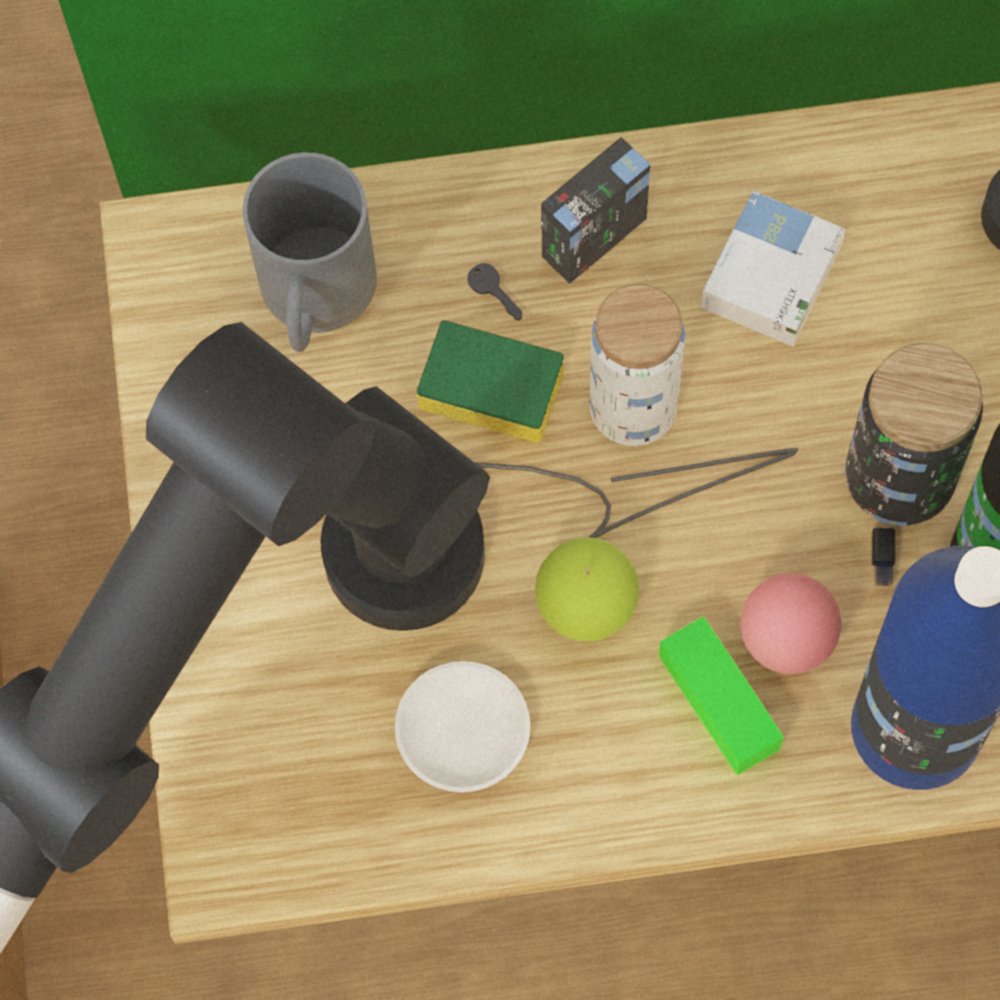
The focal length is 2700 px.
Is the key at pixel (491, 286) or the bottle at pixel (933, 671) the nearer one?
The bottle.

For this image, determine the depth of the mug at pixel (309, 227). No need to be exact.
1.9 metres.

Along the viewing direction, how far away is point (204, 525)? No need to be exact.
1.5 metres.

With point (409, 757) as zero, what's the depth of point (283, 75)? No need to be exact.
0.3 metres.

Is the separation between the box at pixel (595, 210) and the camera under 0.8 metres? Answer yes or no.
No.

